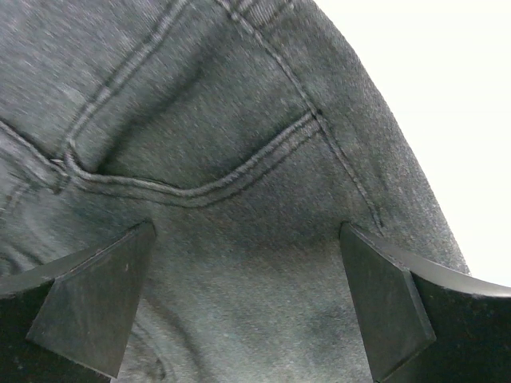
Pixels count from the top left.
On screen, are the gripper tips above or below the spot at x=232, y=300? above
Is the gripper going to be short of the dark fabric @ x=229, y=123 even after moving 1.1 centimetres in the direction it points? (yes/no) yes
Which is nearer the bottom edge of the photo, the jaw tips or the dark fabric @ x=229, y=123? the jaw tips
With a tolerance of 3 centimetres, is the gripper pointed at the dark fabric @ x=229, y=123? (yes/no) no
